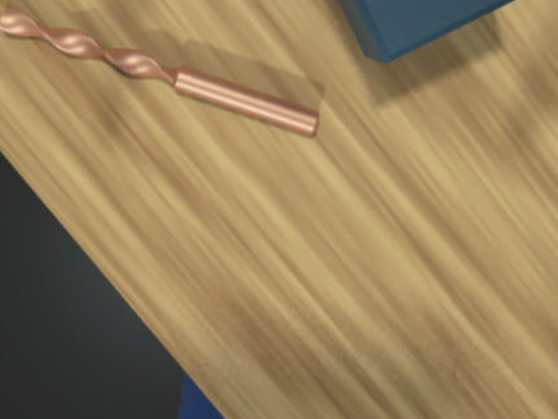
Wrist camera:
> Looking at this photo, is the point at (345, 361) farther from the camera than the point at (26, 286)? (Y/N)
N.
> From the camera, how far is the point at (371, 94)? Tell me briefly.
The depth of the point at (371, 94) is 0.196 metres.
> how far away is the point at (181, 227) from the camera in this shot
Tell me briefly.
In camera coordinates, the point at (181, 227) has a depth of 0.201 metres.
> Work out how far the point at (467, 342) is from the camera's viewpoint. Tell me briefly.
The distance between the lens and the point at (467, 342) is 0.210 metres.
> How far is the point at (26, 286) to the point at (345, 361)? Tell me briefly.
The Euclidean distance from the point at (26, 286) to the point at (345, 361) measures 1.029 metres.
